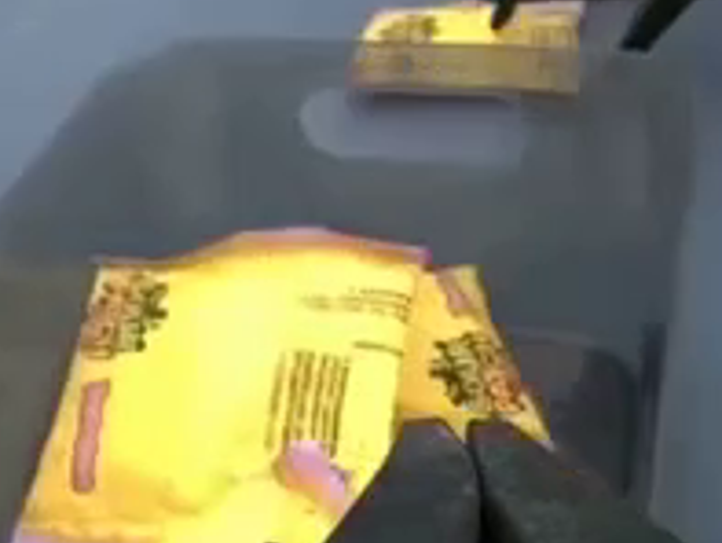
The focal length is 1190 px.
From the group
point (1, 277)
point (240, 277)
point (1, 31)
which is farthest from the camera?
point (1, 31)

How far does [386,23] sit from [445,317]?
0.223 m

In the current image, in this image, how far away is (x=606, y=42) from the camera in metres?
0.441

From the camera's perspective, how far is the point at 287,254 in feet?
0.852

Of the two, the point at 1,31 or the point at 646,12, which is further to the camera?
the point at 1,31

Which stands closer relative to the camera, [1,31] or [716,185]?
[716,185]

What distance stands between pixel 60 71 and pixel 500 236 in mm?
206

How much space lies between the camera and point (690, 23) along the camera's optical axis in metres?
0.450

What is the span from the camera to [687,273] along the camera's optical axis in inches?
12.99

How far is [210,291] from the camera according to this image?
254 millimetres

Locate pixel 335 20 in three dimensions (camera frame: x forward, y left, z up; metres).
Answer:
(0.478, 0.010, 0.100)

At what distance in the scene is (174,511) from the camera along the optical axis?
0.731ft

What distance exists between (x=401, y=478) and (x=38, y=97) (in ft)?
1.275

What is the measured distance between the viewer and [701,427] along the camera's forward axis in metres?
0.282

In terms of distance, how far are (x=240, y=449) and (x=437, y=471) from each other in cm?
13.9

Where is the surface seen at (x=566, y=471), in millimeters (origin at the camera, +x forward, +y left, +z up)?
(93, -16, -16)

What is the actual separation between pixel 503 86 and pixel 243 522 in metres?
0.239

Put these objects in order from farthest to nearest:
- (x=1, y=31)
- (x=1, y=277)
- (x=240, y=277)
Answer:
(x=1, y=31), (x=1, y=277), (x=240, y=277)

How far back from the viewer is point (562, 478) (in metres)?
0.091

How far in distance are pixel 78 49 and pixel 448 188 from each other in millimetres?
185

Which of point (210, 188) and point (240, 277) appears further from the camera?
point (210, 188)

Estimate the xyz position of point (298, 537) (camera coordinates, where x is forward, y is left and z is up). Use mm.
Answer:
(205, 11, -46)

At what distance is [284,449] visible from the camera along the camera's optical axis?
0.732 feet
